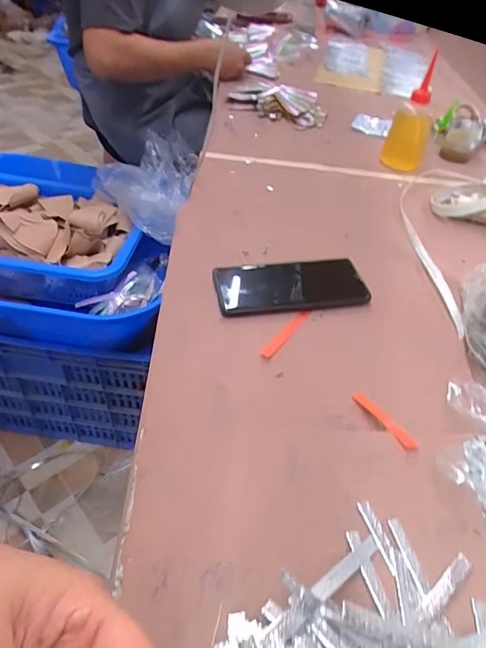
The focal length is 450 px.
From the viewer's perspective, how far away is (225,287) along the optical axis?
1.571 ft

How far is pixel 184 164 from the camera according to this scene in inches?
39.13

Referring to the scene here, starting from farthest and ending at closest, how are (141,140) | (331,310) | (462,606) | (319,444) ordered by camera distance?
(141,140) > (331,310) > (319,444) > (462,606)

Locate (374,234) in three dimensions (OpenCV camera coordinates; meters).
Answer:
(0.170, -0.116, 0.580)

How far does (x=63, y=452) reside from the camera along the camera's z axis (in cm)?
109.7

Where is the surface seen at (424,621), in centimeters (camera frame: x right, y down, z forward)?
(10.1, 16.6, 25.1)

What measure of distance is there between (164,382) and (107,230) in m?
0.639

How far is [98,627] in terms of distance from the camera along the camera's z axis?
0.613 ft

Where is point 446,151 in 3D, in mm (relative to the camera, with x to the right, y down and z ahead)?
(336, -284, 741)

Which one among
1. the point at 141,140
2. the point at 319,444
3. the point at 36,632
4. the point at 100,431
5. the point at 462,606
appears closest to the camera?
the point at 36,632

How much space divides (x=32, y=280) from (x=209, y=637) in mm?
772

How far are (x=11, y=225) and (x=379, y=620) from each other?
86.4cm

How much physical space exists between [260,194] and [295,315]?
0.874ft

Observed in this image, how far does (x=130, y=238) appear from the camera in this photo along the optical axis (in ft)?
3.171

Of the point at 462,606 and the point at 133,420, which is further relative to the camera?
the point at 133,420

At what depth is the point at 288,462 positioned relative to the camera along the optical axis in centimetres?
32.9

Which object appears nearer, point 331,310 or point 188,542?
point 188,542

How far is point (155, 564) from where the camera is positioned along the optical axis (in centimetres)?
26.7

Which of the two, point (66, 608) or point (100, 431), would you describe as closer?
point (66, 608)

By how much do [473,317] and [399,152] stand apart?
0.356m

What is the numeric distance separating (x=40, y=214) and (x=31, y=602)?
2.959 ft

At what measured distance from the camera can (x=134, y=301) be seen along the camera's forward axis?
0.847 meters

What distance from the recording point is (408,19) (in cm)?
122.0
